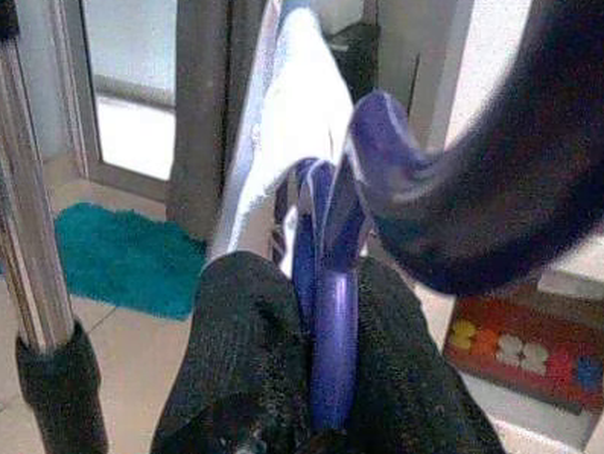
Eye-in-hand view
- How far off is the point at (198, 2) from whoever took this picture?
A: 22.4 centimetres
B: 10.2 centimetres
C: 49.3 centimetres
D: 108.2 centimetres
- D
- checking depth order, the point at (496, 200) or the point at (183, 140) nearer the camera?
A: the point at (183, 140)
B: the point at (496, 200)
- B
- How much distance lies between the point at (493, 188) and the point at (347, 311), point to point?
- 2.1 centimetres
